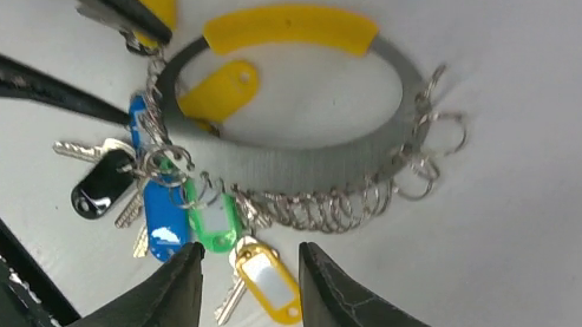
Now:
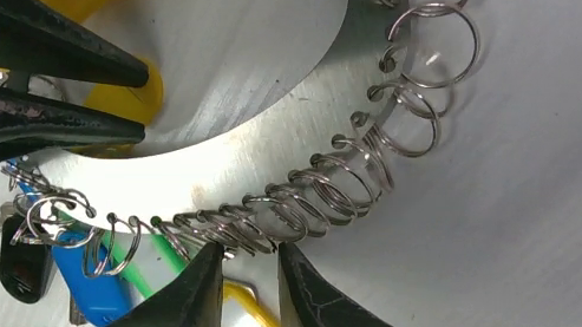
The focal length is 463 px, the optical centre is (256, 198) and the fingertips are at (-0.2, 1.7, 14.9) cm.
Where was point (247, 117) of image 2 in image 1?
[311, 143]
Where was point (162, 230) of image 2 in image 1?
[236, 194]
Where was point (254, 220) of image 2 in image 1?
[295, 205]
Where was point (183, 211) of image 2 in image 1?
[254, 187]
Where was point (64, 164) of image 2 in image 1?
[180, 126]
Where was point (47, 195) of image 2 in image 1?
[166, 144]
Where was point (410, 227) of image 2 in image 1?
[392, 238]
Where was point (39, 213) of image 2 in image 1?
[156, 155]
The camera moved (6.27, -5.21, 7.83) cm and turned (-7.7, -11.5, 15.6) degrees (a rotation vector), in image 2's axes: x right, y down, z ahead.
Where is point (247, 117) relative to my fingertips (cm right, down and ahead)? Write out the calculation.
In image 1: (311, 143)
Lens distortion: small
With the camera's turn undone = (311, 143) rotated by (7.7, 11.5, -15.6) degrees = (384, 48)
Shift in x = 384 - 247 = 137 px
Pixels from centre = 384 - 256 = 128 px
Depth = (focal length * move right - pixels from centre * move ahead) / shift = (463 * 6.27 - 128 * 7.83) / 137 = (2903.01 - 1002.24) / 137 = 1900.77 / 137 = 13.9 cm
Right of the camera = (x - centre x) * depth / focal length = (247 - 256) * 13.9 / 463 = -0.3 cm
Down from the camera = (y - centre y) * depth / focal length = (117 - 198) * 13.9 / 463 = -2.4 cm
Offset = (right, down, depth) - fingertips = (-0.3, -2.4, 13.9) - (-0.2, 1.7, 14.9) = (-0.1, -4.1, -1.0) cm
Between the fingers? no
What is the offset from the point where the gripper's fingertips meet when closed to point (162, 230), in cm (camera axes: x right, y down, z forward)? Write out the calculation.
In image 1: (236, 194)
Lens distortion: small
With the camera's turn undone = (236, 194) rotated by (7.7, 11.5, -15.6) degrees = (320, 124)
Shift in x = 320 - 162 = 158 px
Pixels from centre = 320 - 256 = 64 px
Depth = (focal length * move right - pixels from centre * move ahead) / shift = (463 * 6.27 - 64 * 7.83) / 158 = (2903.01 - 501.12) / 158 = 2401.89 / 158 = 15.2 cm
Right of the camera = (x - centre x) * depth / focal length = (162 - 256) * 15.2 / 463 = -3.1 cm
Down from the camera = (y - centre y) * depth / focal length = (230 - 198) * 15.2 / 463 = 1.1 cm
Offset = (right, down, depth) - fingertips = (-3.1, 1.1, 15.2) - (-0.2, 1.7, 14.9) = (-2.9, -0.6, 0.3) cm
Between the fingers? maybe
